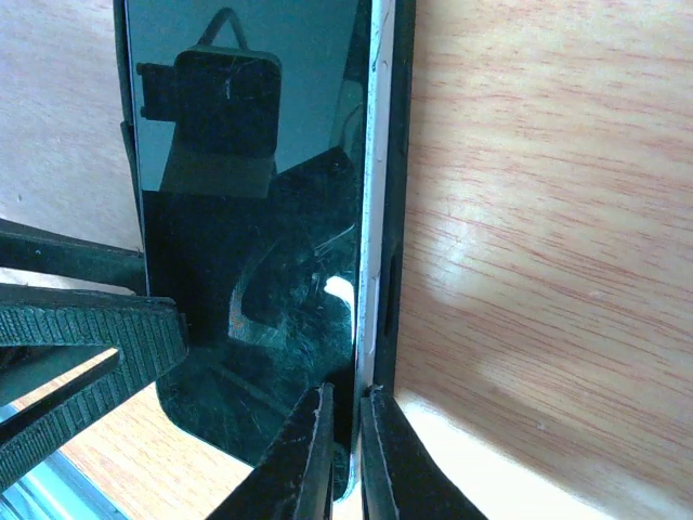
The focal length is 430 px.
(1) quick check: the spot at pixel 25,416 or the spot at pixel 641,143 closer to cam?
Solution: The spot at pixel 641,143 is nearer the lens.
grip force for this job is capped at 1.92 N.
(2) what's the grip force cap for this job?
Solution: the grip force is capped at 1.92 N.
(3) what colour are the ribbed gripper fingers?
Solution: they're black.
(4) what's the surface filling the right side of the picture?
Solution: a wood-grain tabletop
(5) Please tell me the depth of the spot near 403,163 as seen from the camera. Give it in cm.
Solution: Around 9 cm.
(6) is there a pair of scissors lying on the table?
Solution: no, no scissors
